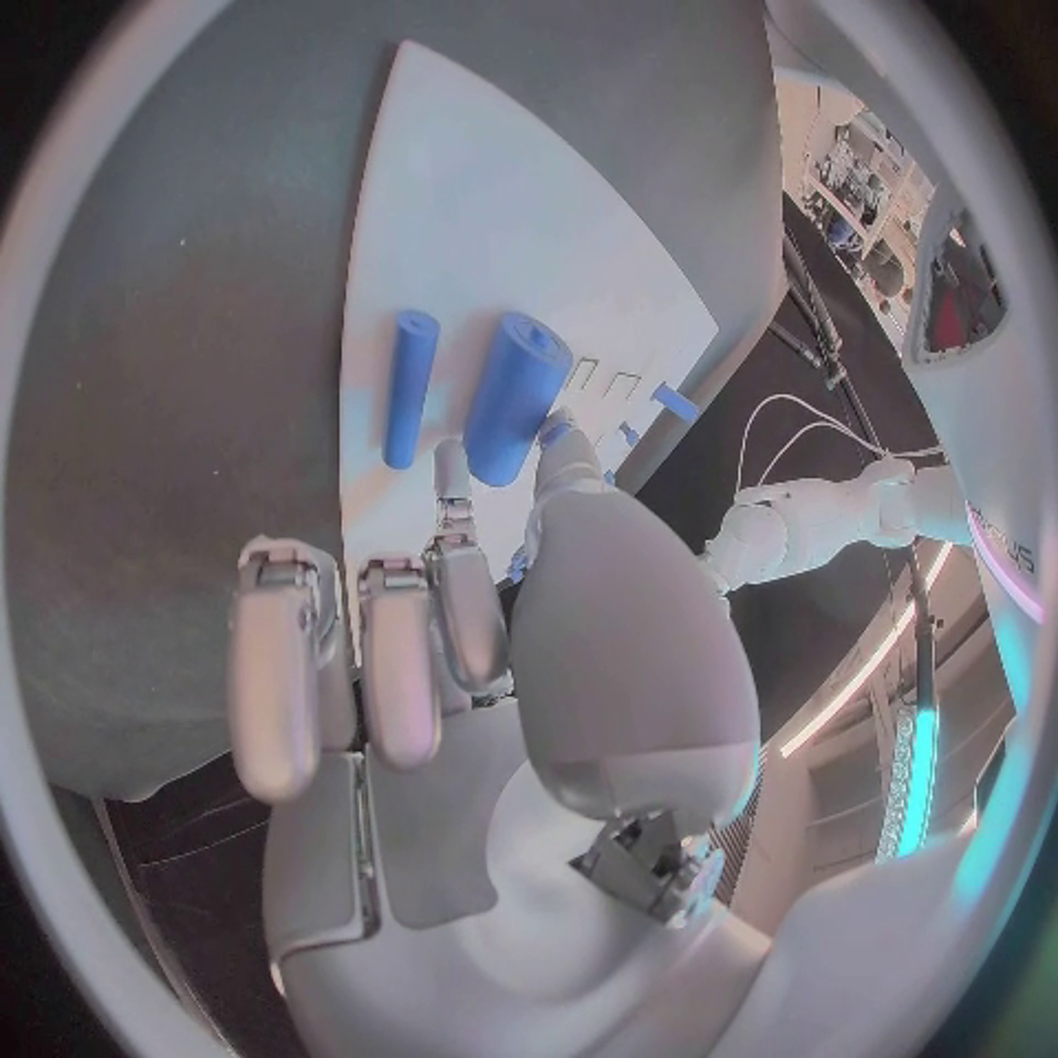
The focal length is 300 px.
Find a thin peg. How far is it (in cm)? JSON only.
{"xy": [411, 386], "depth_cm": 9.1}
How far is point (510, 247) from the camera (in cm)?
8.9
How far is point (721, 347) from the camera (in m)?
0.35
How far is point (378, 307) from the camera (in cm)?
7.7
